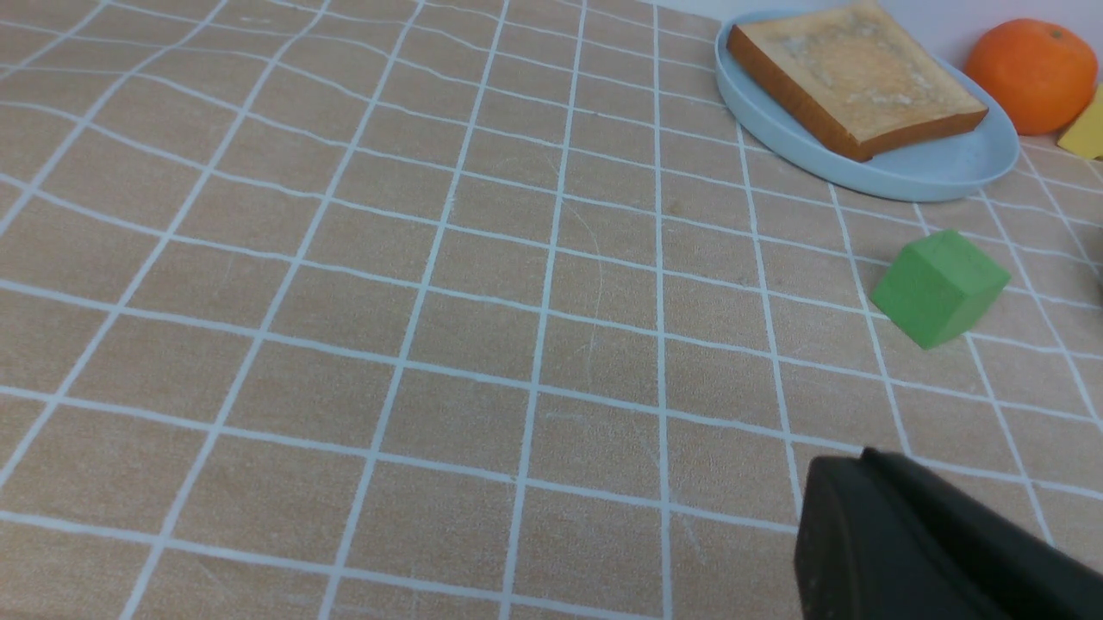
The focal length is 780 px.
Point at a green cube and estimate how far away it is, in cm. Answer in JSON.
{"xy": [939, 285], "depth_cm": 32.4}
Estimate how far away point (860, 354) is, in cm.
32.8
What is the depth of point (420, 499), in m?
0.238
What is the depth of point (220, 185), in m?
0.318
